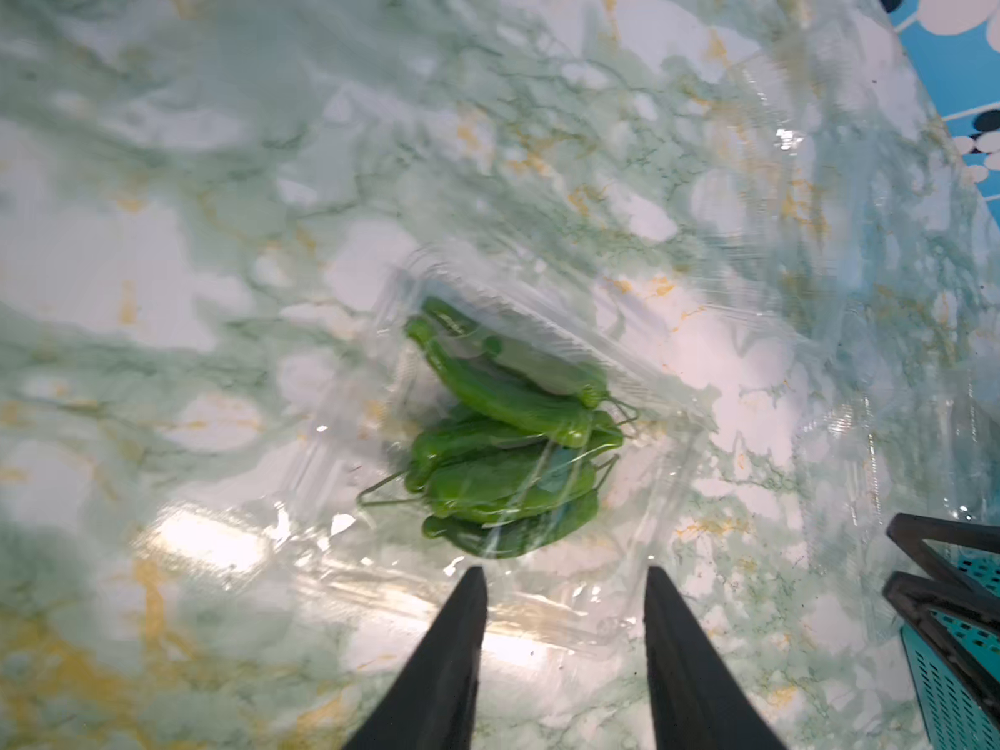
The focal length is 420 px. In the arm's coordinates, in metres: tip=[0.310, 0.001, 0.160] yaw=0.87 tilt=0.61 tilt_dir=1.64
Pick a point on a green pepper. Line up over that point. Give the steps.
Green pepper: pixel (497, 397)
Where the gripper would land: (440, 447)
Gap right in the picture: about 0.028 m
Gap up in the picture: about 0.022 m
Picture right, in the arm's axes = (cos(yaw), sin(yaw)) = (cos(0.87), sin(0.87)) = (0.645, 0.764)
Picture up, in the arm's axes = (-sin(yaw), cos(yaw)) = (-0.764, 0.645)
Move = gap right * picture right + gap up * picture up = 0.028 * (0.645, 0.764) + 0.022 * (-0.764, 0.645) = (0.001, 0.036) m
Target = tip + move = (0.310, 0.001) + (0.001, 0.036) = (0.311, 0.037) m
Length of the move = sqrt(0.001^2 + 0.036^2) = 0.036 m
Lined up already (within 0.02 m)? 0.036 >= 0.02, so no
